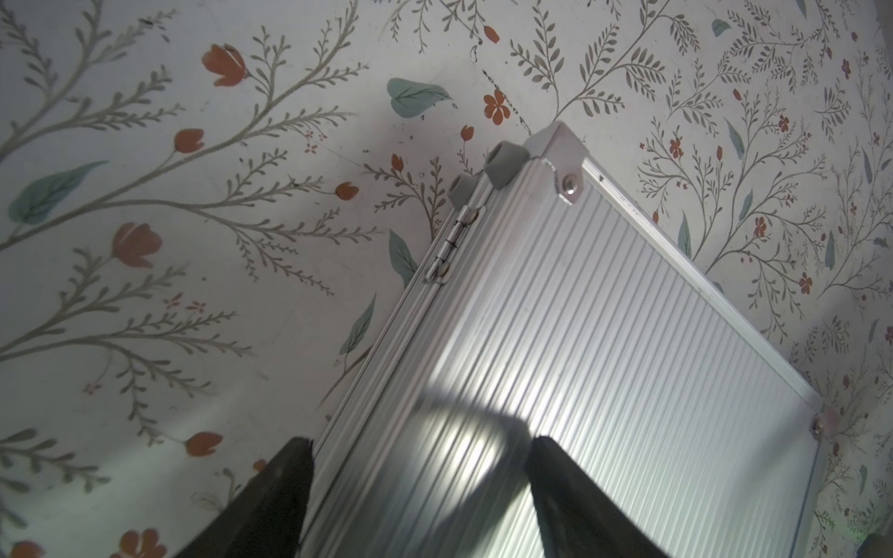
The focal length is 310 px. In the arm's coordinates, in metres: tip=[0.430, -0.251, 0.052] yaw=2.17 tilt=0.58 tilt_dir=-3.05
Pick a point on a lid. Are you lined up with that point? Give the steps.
Lid: at (604, 337)
Spot straight below the gripper: (428, 452)
Error right in the image ~ 0.061 m
Error up in the image ~ 0.031 m
Image right, in the arm's axes = (cos(yaw), sin(yaw)) = (cos(2.17), sin(2.17)) = (-0.564, 0.826)
Image up, in the arm's axes = (-sin(yaw), cos(yaw)) = (-0.826, -0.564)
Move = error right * image right + error up * image up = 0.061 * (-0.564, 0.826) + 0.031 * (-0.826, -0.564) = (-0.060, 0.033) m
Goal = tip + move = (0.430, -0.251) + (-0.060, 0.033) = (0.370, -0.218) m
Distance to move = sqrt((-0.060)**2 + 0.033**2) = 0.068 m
Lined up (within 0.02 m)? 0.068 >= 0.02, so no
